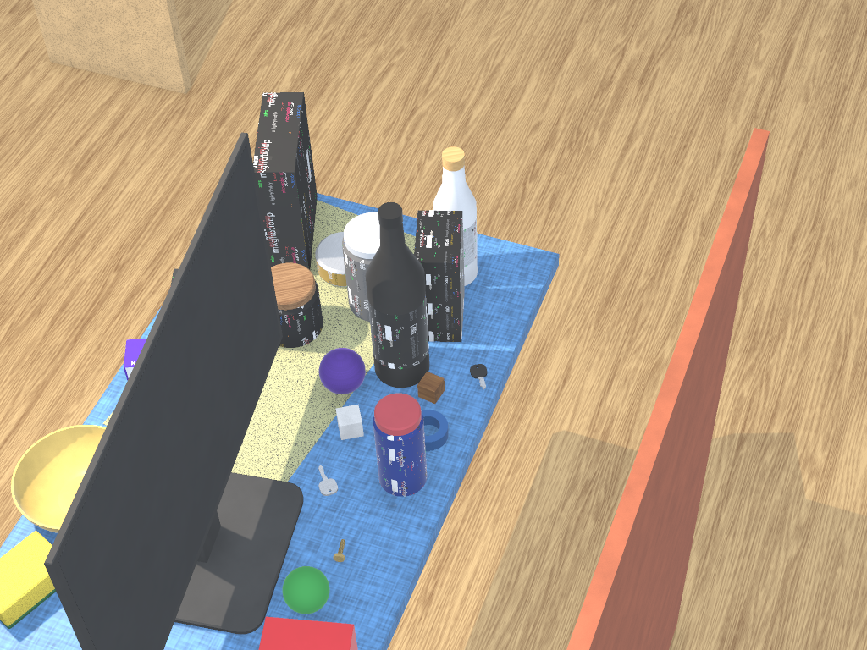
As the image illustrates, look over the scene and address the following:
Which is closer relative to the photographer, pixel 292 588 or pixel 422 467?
pixel 292 588

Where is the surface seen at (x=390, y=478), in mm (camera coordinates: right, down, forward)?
(-54, 194, 1837)

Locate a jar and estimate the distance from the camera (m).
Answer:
(400, 444), 1.777 m

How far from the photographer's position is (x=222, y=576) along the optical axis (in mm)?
1789

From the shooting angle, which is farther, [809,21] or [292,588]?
[809,21]

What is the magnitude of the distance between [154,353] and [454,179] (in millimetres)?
611

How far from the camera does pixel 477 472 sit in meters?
3.04

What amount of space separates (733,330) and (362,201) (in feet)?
3.13

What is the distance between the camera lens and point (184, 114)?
3809 mm

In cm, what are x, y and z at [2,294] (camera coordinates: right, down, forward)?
(-100.9, -7.2, 341.3)

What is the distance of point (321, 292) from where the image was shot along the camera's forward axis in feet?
6.90

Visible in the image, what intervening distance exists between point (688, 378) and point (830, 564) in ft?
4.50

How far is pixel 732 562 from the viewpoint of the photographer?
2.88 metres

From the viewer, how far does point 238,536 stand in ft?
5.99

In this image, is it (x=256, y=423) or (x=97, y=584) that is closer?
(x=97, y=584)

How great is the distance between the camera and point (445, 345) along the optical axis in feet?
6.67

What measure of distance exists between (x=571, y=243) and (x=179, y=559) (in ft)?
6.42

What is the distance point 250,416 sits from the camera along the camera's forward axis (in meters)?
1.86
